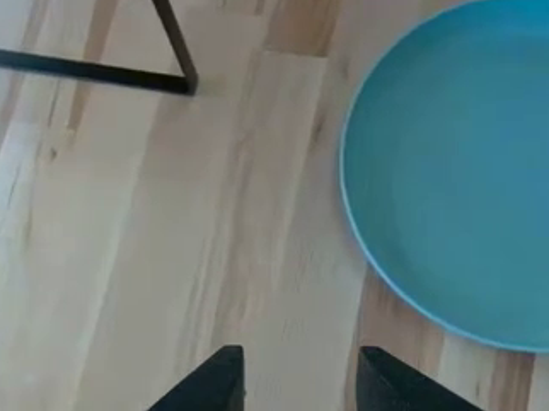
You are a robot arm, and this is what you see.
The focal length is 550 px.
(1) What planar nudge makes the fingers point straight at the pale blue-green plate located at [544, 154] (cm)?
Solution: 14.0 cm right and 1.7 cm up to line up with the pale blue-green plate.
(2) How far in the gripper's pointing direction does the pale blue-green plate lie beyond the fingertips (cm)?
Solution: Still 19.7 cm.
